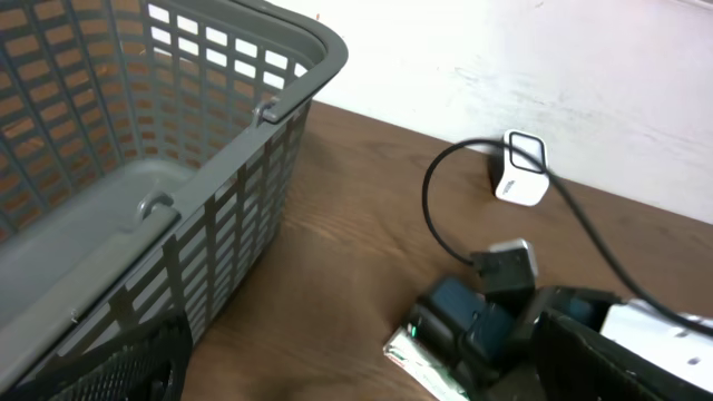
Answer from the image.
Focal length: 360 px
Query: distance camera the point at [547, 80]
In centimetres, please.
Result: I'd say 64.8 cm.
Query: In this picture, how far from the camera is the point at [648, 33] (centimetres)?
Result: 57.0 cm, roughly.
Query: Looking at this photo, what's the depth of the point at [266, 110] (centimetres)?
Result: The depth is 23.0 cm.
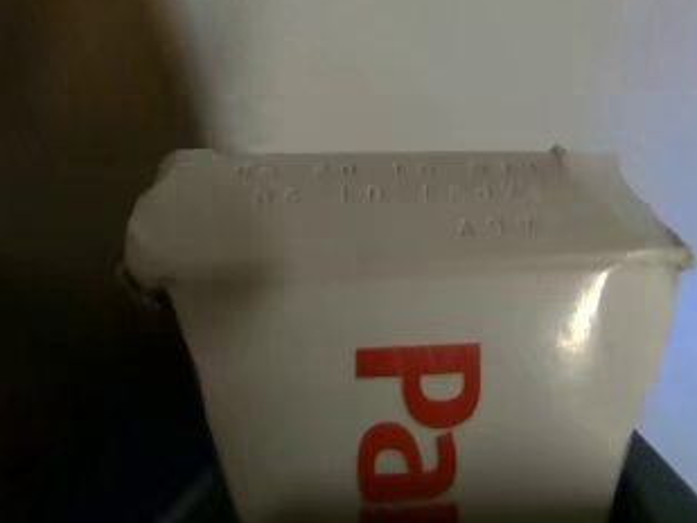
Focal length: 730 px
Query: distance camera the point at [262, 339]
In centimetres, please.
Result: I'd say 6.2 cm.
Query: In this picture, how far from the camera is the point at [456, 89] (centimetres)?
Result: 17.9 cm, roughly.
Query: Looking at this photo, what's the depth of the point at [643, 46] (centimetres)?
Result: The depth is 15.7 cm.
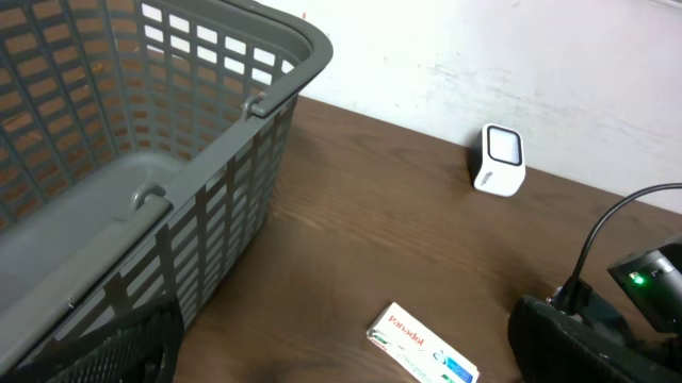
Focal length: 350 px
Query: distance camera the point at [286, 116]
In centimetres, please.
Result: I'd say 31.5 cm.
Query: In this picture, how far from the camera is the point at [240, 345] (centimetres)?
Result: 38.2 cm, roughly.
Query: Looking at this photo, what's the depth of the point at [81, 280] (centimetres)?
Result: The depth is 12.9 cm.
